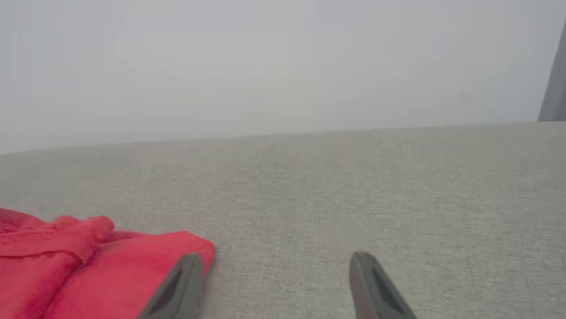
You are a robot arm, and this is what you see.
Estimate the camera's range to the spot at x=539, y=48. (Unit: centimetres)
50.6 centimetres.
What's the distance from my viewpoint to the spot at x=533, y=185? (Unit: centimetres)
29.0 centimetres.
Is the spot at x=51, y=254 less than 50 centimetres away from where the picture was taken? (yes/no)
Yes.
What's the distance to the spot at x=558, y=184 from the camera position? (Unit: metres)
0.287 metres.
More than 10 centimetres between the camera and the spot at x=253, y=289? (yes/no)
Yes.
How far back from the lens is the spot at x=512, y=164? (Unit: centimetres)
31.6 centimetres.
